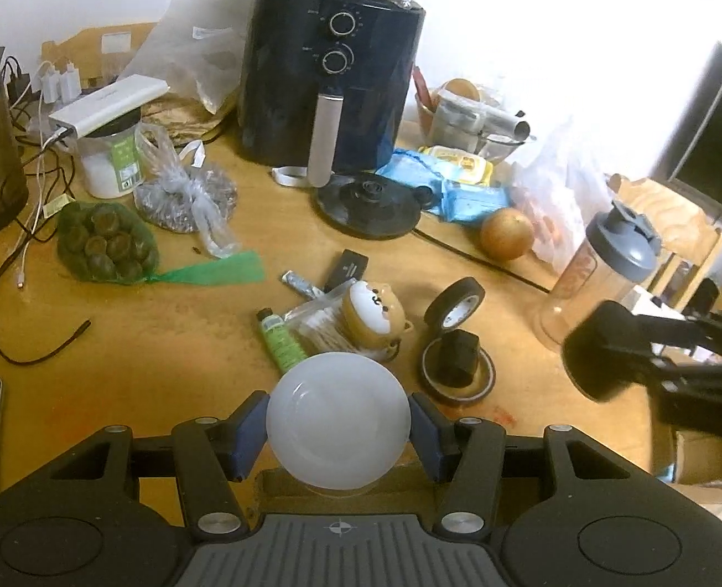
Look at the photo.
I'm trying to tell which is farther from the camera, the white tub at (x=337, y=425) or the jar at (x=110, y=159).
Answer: jar
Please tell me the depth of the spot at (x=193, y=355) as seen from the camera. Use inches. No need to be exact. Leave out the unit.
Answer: 15
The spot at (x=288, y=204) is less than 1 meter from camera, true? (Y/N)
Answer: Y
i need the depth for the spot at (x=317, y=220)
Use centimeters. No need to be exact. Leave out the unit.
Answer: 54
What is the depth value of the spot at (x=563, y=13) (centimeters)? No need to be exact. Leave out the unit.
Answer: 66
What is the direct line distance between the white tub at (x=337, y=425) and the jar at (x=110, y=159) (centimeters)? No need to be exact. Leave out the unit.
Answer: 48
